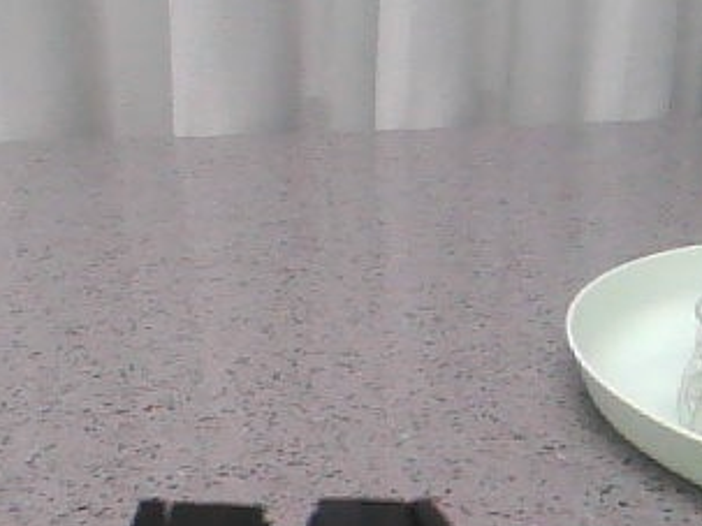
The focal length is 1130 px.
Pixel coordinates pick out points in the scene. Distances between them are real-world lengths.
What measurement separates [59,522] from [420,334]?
0.157 metres

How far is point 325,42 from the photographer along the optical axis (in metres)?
0.733

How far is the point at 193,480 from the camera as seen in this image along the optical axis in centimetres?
30.9

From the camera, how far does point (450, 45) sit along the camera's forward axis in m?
0.703

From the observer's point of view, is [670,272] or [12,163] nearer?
[670,272]

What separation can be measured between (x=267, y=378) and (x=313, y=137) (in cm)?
34.0

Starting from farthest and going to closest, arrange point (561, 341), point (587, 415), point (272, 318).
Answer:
1. point (272, 318)
2. point (561, 341)
3. point (587, 415)

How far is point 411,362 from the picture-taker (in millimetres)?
380

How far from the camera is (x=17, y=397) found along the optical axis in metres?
0.361

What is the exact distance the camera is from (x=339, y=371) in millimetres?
375

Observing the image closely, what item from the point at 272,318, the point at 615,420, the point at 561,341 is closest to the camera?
the point at 615,420

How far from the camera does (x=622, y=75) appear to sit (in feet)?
2.303

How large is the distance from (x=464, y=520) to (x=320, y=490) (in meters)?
0.041

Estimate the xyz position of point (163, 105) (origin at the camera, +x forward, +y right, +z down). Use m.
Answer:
(0.709, -0.117, -0.098)

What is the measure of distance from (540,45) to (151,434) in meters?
0.465

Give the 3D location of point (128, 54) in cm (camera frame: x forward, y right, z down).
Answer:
(70.6, -13.8, -12.9)

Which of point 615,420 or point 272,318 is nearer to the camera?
point 615,420

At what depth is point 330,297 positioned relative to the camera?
1.438ft

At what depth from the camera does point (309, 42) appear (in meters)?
0.734

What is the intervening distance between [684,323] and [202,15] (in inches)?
15.22

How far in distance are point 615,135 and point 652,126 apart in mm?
36

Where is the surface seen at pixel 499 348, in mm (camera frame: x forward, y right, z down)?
(388, 50, 29)

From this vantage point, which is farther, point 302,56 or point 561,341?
point 302,56
